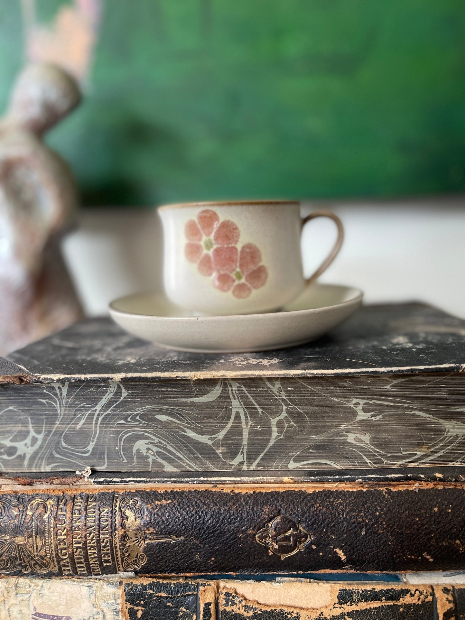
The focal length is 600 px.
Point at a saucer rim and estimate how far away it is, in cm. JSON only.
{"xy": [240, 317], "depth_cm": 34.4}
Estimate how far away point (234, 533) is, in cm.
33.0
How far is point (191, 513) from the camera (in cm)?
33.2
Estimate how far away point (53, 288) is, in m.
0.522
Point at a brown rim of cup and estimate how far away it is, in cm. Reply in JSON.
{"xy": [230, 203], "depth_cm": 37.4}
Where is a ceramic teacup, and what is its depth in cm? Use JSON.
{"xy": [237, 254], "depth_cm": 38.0}
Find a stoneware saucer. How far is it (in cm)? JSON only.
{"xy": [236, 327], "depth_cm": 34.6}
